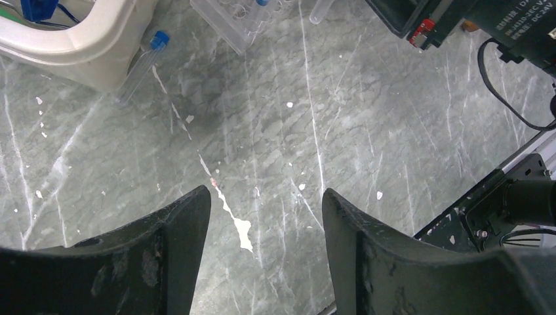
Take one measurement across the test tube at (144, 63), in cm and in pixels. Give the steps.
Physical size ~ 8.3 cm
Opposite edges: (117, 104), (165, 33)
Apparent size = sqrt((165 - 117)**2 + (104 - 33)**2) = 86 px
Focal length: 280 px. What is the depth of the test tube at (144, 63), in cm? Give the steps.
Depth = focal length * physical size / apparent size = 280 * 8.3 / 86 = 27.0 cm
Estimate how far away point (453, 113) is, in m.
0.410
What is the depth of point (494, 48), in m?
0.455
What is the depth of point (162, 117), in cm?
28.1
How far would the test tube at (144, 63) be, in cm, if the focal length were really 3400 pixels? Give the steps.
Depth = focal length * physical size / apparent size = 3400 * 8.3 / 86 = 328.1 cm
